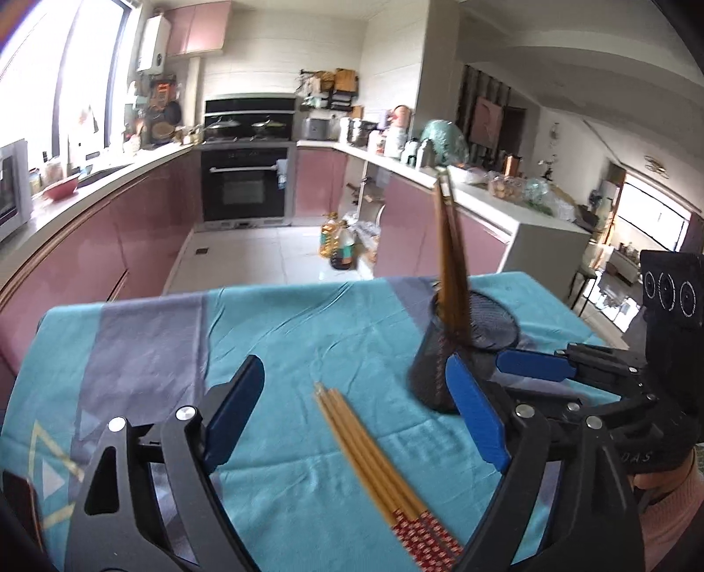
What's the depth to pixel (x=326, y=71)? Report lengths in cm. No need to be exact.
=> 204
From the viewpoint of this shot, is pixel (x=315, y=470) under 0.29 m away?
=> yes
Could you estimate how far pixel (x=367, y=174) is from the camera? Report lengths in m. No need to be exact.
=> 1.61
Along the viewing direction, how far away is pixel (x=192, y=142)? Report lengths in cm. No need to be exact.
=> 182
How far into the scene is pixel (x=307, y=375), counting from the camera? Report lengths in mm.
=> 251
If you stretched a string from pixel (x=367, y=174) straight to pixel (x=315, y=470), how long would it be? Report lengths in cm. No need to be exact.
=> 167
